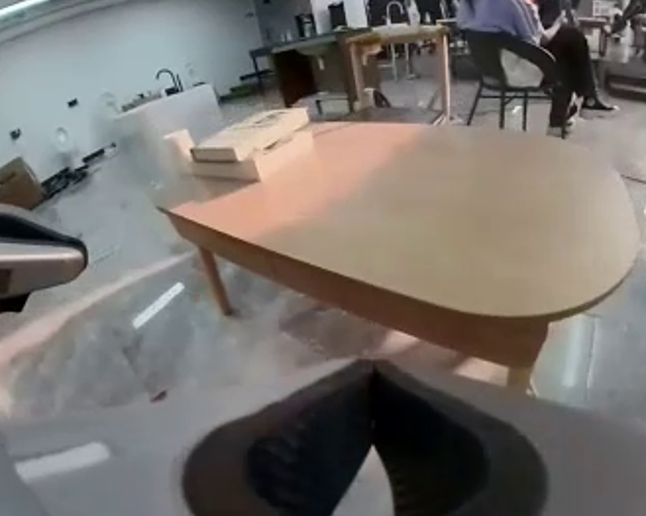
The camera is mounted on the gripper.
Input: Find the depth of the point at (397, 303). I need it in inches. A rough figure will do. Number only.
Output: 12
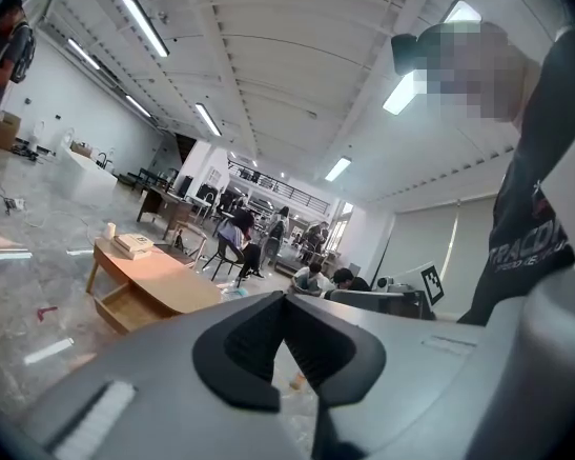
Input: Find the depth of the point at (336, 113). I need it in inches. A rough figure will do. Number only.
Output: 76
